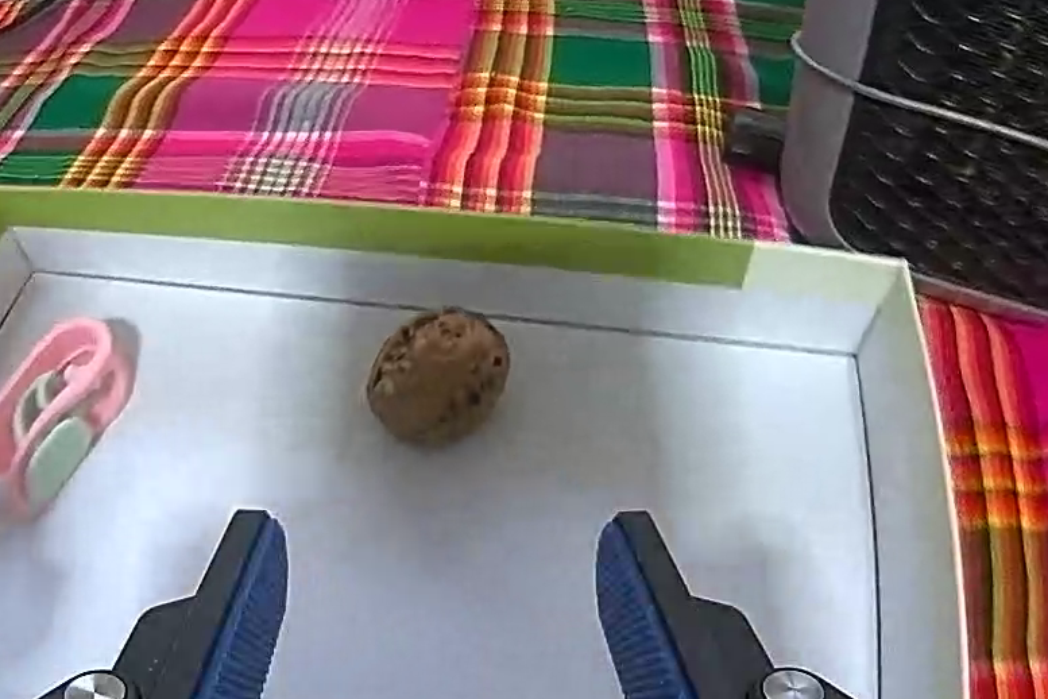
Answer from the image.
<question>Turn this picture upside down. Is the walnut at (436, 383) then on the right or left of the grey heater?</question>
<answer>Right.</answer>
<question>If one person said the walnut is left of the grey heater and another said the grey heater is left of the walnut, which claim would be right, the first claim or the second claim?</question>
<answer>The first claim.</answer>
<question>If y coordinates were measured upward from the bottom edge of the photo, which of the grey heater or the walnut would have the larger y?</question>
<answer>The grey heater.</answer>
